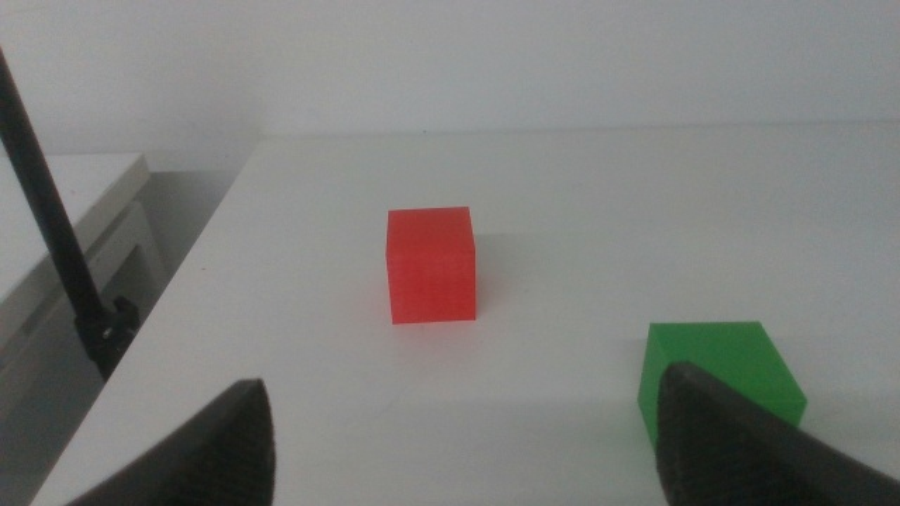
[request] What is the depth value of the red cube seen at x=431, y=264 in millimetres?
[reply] Approximately 357 millimeters
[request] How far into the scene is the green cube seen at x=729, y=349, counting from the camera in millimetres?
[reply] Approximately 290 millimeters
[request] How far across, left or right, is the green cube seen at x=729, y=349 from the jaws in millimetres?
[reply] 123 millimeters right
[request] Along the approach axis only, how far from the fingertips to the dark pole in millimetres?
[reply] Approximately 311 millimeters
